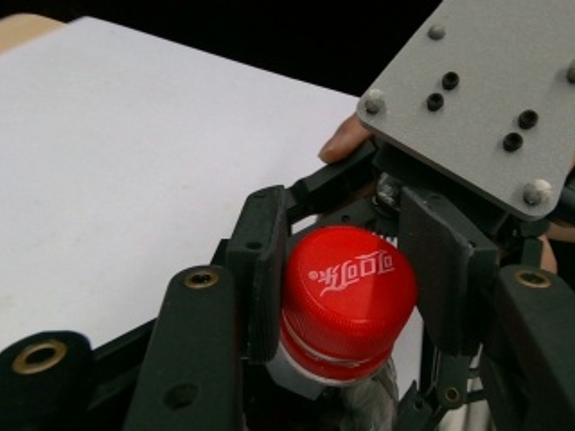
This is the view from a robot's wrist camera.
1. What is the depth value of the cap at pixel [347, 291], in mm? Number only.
88
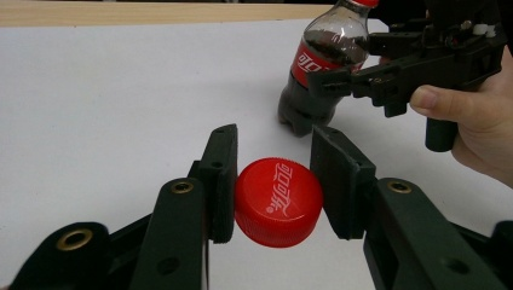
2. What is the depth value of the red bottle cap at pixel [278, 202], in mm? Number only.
87
